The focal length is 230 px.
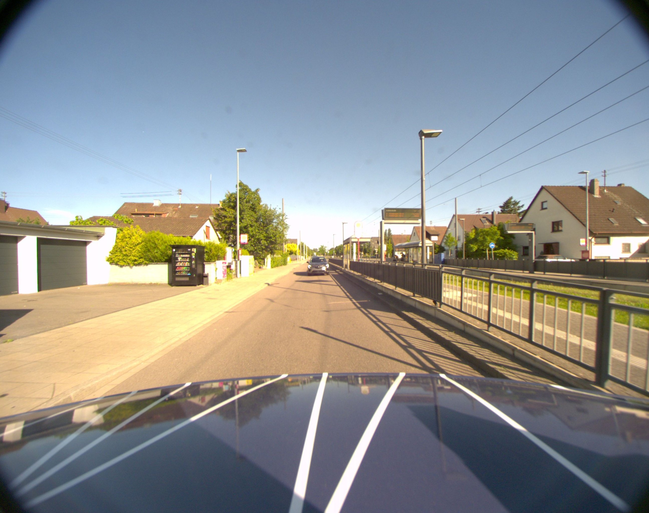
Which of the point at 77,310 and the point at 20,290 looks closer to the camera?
the point at 77,310

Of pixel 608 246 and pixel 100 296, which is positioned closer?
pixel 100 296

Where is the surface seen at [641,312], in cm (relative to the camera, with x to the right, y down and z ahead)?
(806, 135, 581)

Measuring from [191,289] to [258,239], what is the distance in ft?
48.4

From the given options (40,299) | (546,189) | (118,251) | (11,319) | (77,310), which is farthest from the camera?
(546,189)

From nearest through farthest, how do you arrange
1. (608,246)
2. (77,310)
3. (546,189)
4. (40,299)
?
(77,310) < (40,299) < (608,246) < (546,189)

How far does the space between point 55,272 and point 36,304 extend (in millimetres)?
3298

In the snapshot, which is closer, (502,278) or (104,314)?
(104,314)

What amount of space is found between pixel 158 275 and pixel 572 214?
38.6 meters

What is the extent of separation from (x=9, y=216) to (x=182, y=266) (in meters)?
39.3

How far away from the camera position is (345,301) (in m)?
8.39

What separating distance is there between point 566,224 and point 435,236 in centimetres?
3575

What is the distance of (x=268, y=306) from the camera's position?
8.08 meters

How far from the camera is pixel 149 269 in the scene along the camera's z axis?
38.1ft

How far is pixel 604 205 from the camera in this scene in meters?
26.4

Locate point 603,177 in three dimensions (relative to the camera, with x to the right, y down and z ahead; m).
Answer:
(34.34, -10.02, 28.16)

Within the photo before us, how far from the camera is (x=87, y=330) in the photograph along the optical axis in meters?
5.02

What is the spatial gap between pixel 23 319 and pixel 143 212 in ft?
124

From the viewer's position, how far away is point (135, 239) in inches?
474

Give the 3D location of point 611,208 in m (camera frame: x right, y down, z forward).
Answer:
(32.68, -5.82, 26.10)

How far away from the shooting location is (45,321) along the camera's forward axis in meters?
5.61

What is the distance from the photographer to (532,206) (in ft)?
98.2

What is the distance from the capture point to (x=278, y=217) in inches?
978
